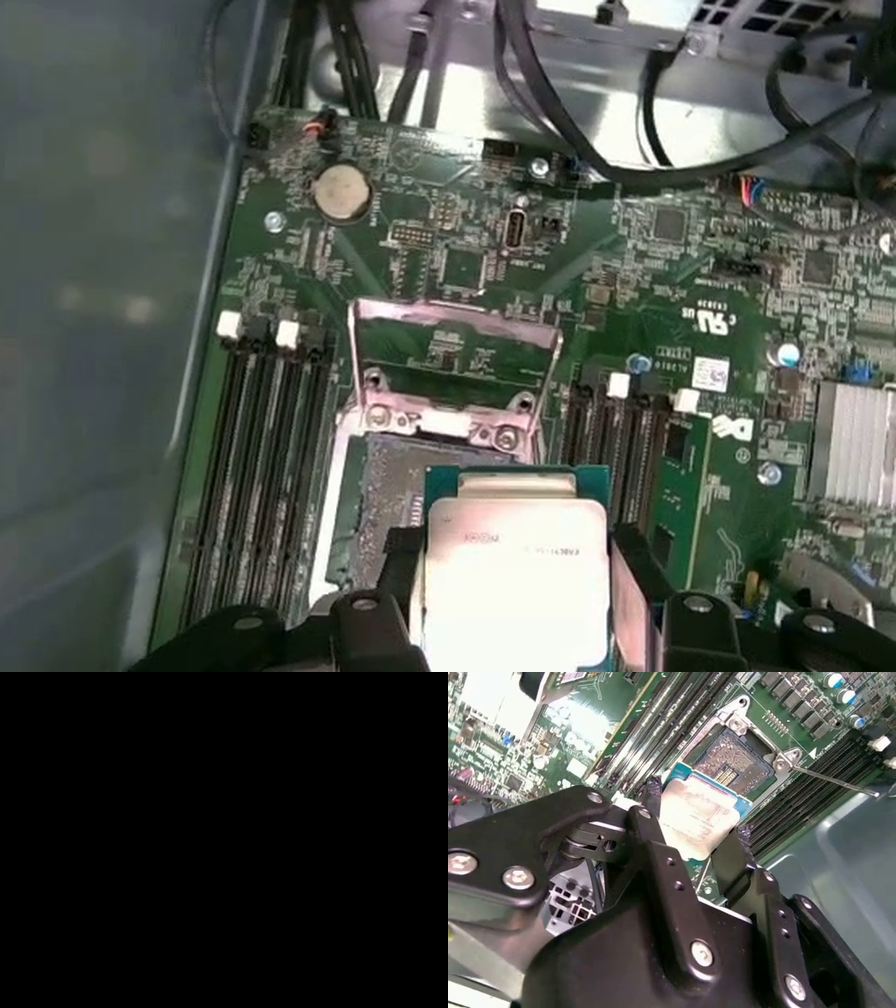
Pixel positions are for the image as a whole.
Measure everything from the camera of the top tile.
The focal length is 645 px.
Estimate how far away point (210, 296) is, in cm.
23.5
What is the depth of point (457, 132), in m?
0.258
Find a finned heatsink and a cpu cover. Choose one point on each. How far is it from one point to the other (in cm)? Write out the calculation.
Finned heatsink: at (880, 448), depth ≈ 22.5 cm
Cpu cover: at (451, 320), depth ≈ 23.7 cm
Difference in the image plane ≈ 15.8 cm
Depth difference = 23.7 - 22.5 = 1.2 cm
Total distance = √(difference in the image plane² + depth difference²) = √(15.8² + 1.2²) = 15.8 cm
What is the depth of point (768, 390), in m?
0.237
